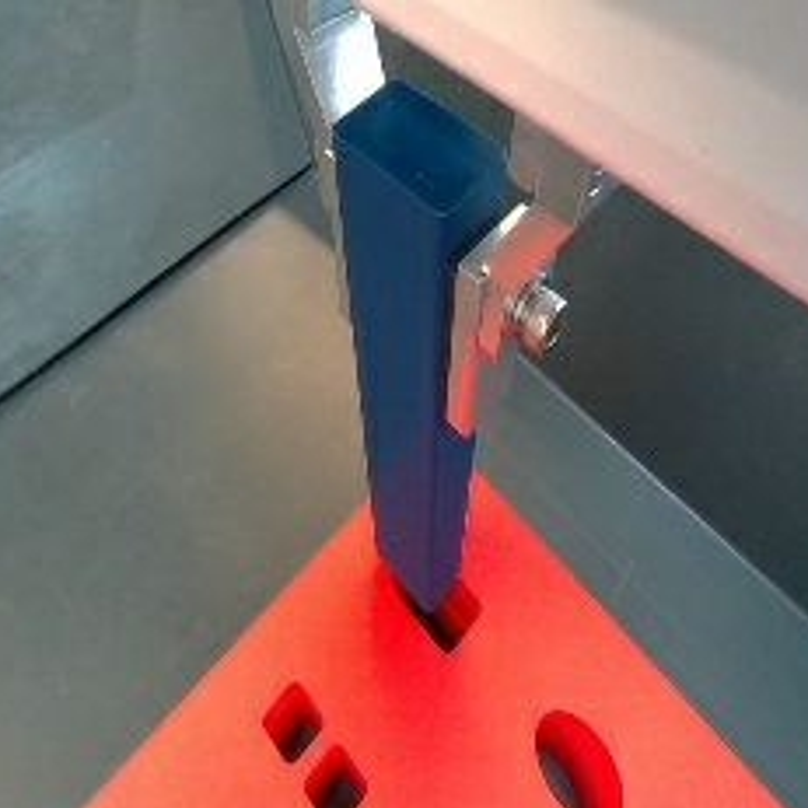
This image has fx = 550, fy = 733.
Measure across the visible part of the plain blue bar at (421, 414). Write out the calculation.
True span ≈ 14.7 cm
Edge pixels: (421, 96), (421, 606)
Apparent span = 606 - 96 = 510 px
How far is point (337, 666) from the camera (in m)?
0.222
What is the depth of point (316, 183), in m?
0.420
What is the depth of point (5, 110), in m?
0.320
